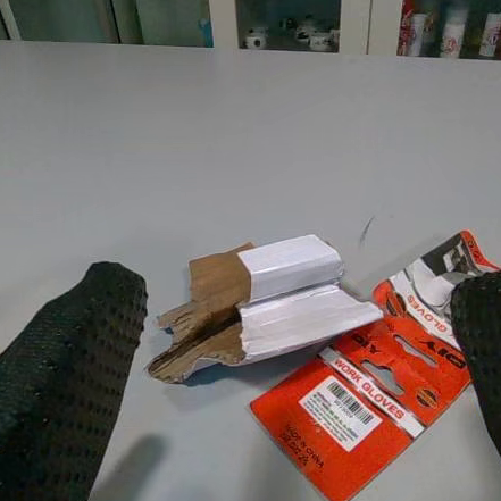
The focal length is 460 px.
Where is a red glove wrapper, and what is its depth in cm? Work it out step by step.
Position in the image: (376, 398)
Opposite edges: (362, 327), (442, 413)
Span in pixels = √((442 − 362)² + (413 − 327)²) = 117 px
Actual span ≈ 5.2 cm
Distance from the camera = focal length × actual span ÷ span in pixels = 460 × 5.2 ÷ 117 = 20.4 cm
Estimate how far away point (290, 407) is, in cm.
19.5
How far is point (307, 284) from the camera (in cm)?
23.4
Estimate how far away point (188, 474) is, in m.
0.175
